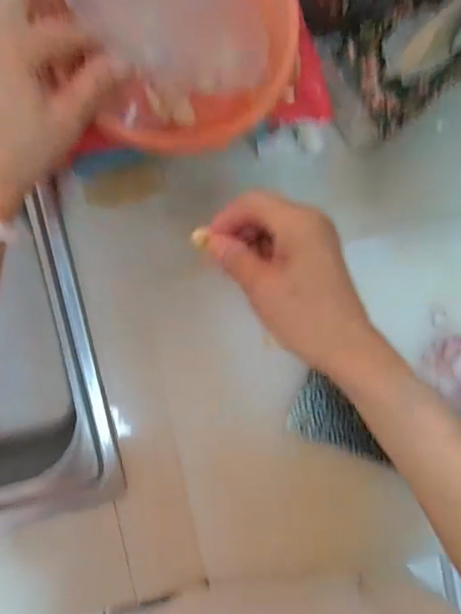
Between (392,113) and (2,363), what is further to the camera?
(2,363)

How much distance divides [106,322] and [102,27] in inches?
9.16

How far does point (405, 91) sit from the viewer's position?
0.473m

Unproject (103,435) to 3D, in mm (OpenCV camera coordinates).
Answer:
(-118, 121, 455)

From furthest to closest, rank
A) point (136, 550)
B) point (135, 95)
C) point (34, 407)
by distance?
point (34, 407) → point (136, 550) → point (135, 95)

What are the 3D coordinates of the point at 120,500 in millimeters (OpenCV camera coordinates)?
(-104, 183, 454)

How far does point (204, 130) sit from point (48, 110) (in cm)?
15.5

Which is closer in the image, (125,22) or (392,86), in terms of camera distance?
(125,22)

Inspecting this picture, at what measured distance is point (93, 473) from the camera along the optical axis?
0.455 m

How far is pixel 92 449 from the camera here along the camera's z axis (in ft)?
1.494

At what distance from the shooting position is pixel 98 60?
31.8 cm

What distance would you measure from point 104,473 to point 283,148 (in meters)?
0.347

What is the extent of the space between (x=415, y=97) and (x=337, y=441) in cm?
31.7

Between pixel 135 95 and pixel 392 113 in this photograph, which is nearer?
pixel 135 95

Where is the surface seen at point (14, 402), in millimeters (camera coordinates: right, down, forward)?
(-264, 117, 594)

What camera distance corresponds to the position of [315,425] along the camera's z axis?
1.557 feet

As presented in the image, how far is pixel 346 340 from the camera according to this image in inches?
10.78

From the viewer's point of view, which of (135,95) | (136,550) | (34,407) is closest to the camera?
(135,95)

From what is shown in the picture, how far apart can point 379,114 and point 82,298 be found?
30.6 centimetres

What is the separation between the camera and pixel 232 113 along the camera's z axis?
43.0 cm

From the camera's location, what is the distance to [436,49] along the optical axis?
45.7cm

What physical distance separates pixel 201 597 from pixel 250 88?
440mm

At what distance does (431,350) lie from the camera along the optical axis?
50.2 cm
